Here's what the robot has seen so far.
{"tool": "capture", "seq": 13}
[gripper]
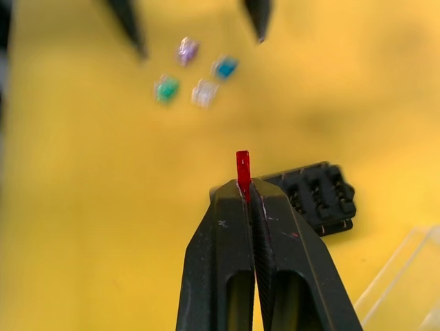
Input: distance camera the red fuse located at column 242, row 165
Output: 9.4 cm.
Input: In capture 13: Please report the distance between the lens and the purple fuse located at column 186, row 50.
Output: 24.8 cm.
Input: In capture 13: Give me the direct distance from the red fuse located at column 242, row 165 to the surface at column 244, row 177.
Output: 0.4 cm.
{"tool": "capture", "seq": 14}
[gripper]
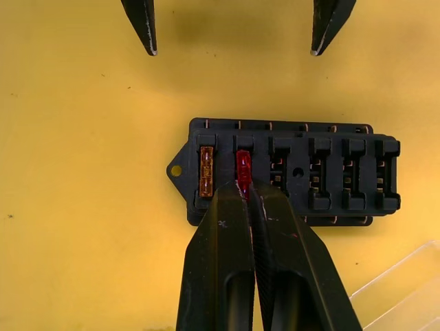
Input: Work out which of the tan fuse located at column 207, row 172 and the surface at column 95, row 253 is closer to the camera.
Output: The tan fuse located at column 207, row 172.
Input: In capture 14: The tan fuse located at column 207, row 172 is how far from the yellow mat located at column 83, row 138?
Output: 6.4 cm.
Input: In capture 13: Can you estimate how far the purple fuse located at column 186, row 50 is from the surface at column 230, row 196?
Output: 20.6 cm.
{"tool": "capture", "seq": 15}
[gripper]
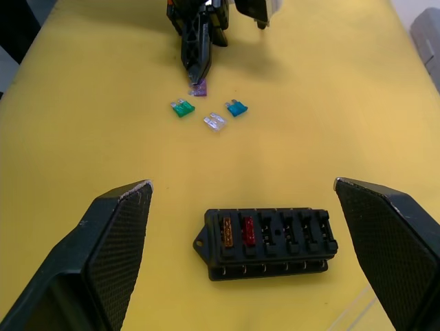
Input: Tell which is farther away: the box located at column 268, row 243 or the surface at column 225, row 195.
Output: The surface at column 225, row 195.
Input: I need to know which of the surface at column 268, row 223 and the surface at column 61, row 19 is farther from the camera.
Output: The surface at column 61, row 19.
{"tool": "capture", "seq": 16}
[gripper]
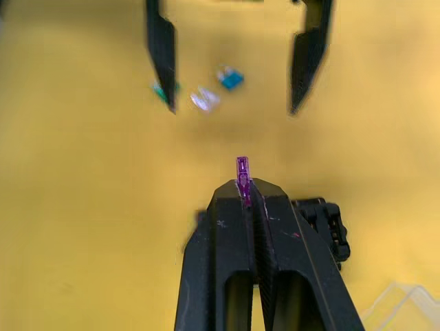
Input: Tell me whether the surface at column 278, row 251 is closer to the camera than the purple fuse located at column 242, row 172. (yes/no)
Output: Yes.
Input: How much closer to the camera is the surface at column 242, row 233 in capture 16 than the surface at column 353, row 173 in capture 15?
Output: 19.3 cm.
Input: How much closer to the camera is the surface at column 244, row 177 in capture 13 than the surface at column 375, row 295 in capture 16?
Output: 8.1 cm.
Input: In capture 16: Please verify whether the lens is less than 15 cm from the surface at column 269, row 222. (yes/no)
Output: Yes.
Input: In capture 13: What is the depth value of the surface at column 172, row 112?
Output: 22.9 cm.
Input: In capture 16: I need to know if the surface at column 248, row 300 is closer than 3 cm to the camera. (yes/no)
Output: No.
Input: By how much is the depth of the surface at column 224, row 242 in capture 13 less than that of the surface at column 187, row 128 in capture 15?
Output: 17.9 cm.
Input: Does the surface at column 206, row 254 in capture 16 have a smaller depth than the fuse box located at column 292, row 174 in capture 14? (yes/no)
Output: Yes.
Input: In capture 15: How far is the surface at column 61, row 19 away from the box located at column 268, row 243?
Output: 29.1 cm.
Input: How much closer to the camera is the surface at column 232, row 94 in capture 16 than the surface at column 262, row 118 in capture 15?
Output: 5.0 cm.
